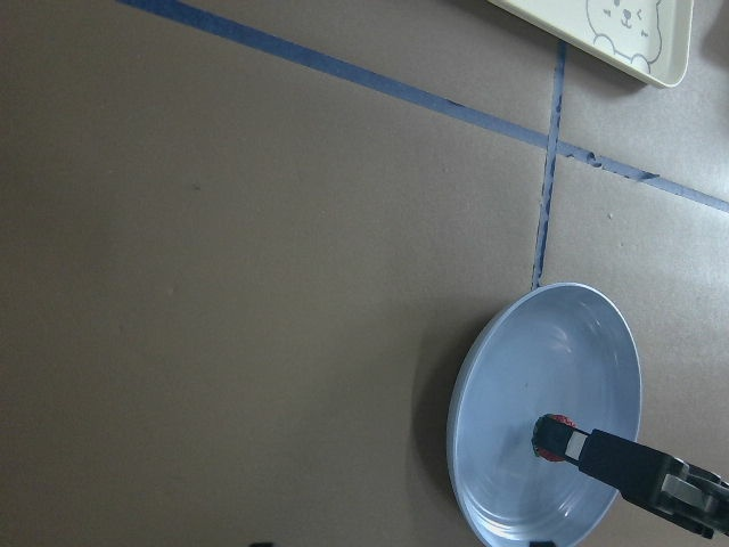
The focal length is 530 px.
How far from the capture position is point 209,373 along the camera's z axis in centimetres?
27.2

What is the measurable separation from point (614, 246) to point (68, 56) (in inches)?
15.92

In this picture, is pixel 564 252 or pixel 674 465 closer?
pixel 674 465

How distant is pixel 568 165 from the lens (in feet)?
1.336

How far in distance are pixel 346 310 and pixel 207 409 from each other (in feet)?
0.309

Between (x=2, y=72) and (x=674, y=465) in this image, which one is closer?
(x=2, y=72)

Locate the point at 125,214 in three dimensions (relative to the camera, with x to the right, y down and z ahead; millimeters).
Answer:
(-112, -29, 248)

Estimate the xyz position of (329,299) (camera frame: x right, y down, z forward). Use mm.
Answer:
(-20, 13, 306)

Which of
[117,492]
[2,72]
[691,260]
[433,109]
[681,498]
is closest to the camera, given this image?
[2,72]

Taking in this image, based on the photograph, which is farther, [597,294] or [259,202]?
[597,294]

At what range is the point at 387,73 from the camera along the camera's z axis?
319mm

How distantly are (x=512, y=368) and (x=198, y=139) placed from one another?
259 millimetres

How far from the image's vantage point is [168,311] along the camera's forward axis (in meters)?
0.260

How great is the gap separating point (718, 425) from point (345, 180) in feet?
1.615

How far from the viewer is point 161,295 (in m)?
0.258

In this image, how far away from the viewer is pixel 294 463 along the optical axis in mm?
299

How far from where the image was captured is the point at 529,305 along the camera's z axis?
37.2 cm

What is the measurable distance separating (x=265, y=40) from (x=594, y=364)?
0.341 metres

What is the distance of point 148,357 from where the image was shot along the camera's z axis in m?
0.256

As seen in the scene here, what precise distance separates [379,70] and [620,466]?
274 millimetres

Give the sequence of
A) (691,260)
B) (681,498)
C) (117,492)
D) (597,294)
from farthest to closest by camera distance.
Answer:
1. (691,260)
2. (597,294)
3. (681,498)
4. (117,492)

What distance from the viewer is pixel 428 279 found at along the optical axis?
34.3 centimetres

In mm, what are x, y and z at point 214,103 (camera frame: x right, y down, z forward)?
(-76, -87, 267)
